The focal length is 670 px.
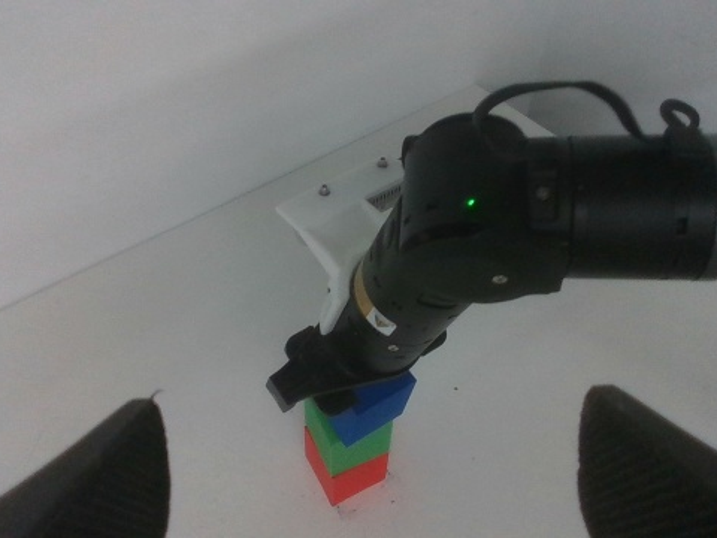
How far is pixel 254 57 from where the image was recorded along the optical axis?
0.679 metres

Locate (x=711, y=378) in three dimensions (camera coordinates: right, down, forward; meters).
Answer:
(0.324, 0.101, 0.622)

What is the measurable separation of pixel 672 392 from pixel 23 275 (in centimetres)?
62.8

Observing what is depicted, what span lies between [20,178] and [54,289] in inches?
5.51

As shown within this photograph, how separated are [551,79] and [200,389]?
0.724m

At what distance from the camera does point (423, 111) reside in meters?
0.885

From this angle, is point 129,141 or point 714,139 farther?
point 129,141

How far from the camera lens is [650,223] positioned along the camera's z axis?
23.9cm

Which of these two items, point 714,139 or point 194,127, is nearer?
point 714,139

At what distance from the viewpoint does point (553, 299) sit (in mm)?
683

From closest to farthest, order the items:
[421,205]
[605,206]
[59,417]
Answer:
[605,206], [421,205], [59,417]

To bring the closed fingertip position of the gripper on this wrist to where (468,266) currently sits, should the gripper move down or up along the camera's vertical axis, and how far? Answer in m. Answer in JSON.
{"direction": "up", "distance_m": 0.030}

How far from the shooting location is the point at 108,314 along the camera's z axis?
26.71 inches

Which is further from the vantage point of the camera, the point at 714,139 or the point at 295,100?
the point at 295,100

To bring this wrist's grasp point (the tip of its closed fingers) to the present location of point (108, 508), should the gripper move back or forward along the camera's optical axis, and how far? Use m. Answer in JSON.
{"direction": "back", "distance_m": 0.026}

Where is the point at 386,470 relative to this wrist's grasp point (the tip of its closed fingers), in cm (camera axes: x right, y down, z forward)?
(1.9, 14.0, 44.8)

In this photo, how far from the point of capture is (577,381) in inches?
24.44

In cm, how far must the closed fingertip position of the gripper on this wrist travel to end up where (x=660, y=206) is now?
16.4

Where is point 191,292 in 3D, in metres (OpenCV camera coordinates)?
(-0.171, 0.024, 0.695)

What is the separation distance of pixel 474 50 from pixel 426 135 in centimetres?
65.3

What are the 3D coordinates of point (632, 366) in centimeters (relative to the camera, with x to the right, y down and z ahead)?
(25.5, 9.1, 63.1)

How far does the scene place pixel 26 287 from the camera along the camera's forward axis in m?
0.684

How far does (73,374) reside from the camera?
63.5 centimetres

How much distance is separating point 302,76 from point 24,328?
0.384m

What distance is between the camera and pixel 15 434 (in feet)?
1.951

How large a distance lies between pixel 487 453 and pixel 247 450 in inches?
8.11

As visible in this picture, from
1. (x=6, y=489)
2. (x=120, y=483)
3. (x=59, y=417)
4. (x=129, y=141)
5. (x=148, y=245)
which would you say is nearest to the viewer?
(x=120, y=483)
